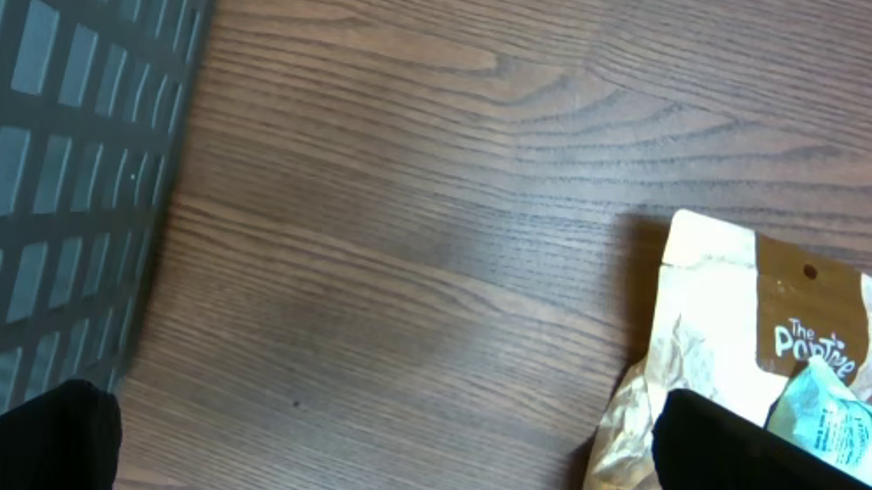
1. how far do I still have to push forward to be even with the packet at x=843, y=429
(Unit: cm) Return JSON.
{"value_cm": 10.2}
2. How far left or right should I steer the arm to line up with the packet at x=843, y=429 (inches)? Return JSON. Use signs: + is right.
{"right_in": 7.7}
